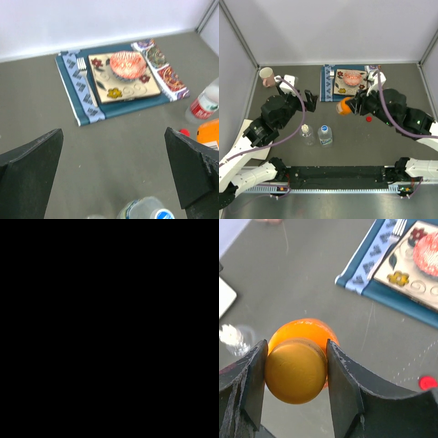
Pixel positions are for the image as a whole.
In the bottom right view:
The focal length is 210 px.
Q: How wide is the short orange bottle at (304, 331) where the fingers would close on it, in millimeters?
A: roughly 38 millimeters
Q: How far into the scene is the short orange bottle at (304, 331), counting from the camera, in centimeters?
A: It's about 15.7 centimeters away.
